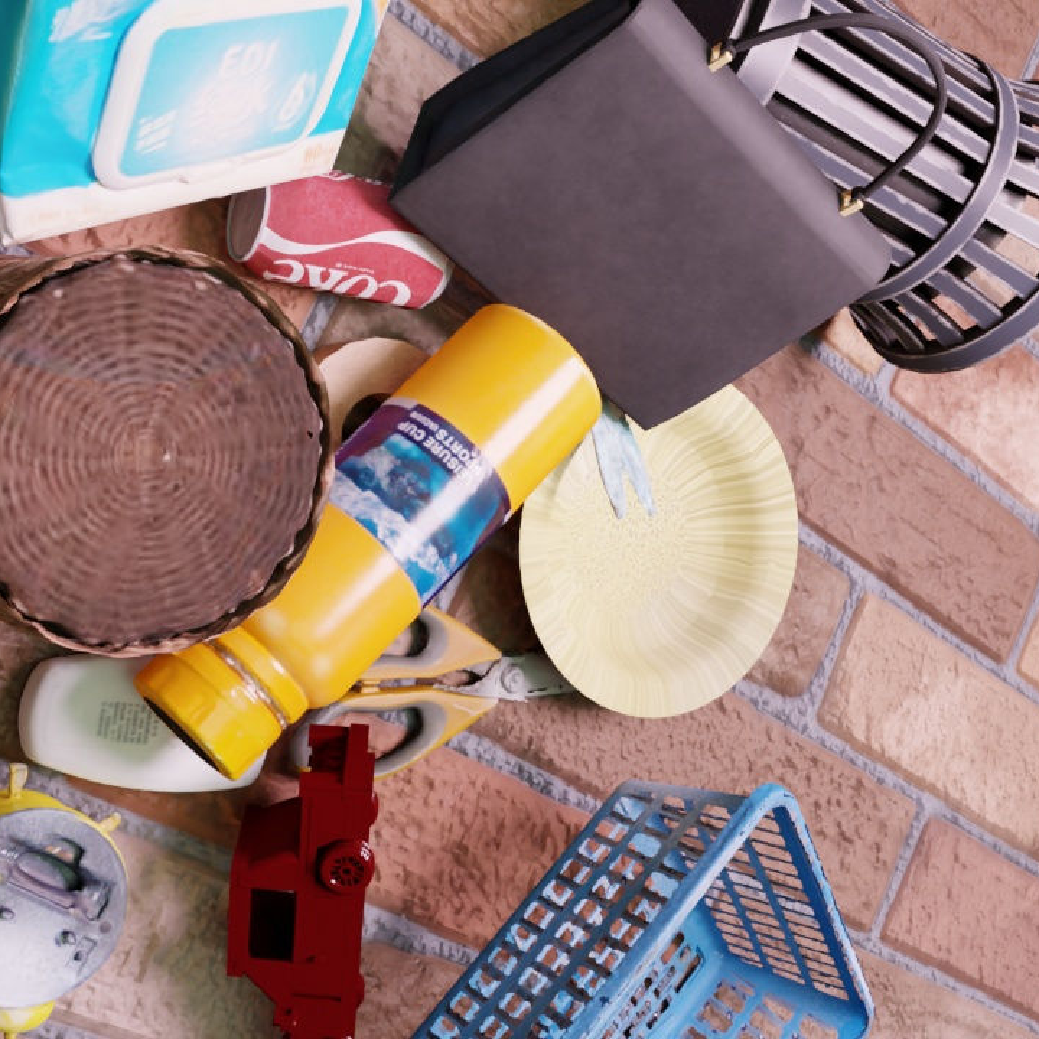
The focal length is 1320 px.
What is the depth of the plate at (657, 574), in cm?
70.8
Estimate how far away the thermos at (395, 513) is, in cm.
57.6
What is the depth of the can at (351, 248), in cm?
60.1
